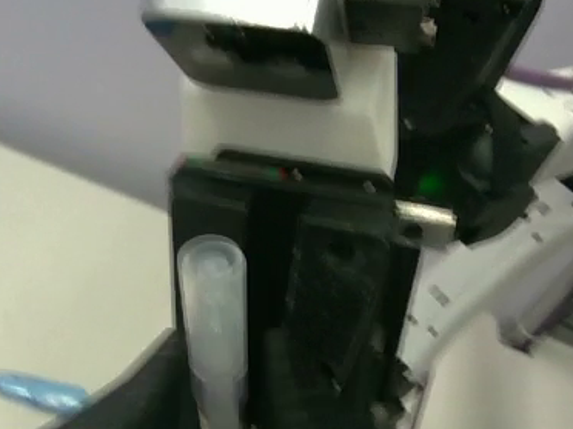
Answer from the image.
(1) What's the camera's distance to pixel (447, 142)? Measure in centimeters. Digits only.
Solution: 26.3
(2) What's the camera's distance to pixel (105, 323)? Measure in centimeters. Digits only.
Solution: 61.6
(3) What's the camera's distance to pixel (40, 263)? Measure in centimeters. Digits only.
Solution: 64.7
(4) What's the camera's distance to pixel (313, 276)? Measure in centimeters. Digits only.
Solution: 14.6
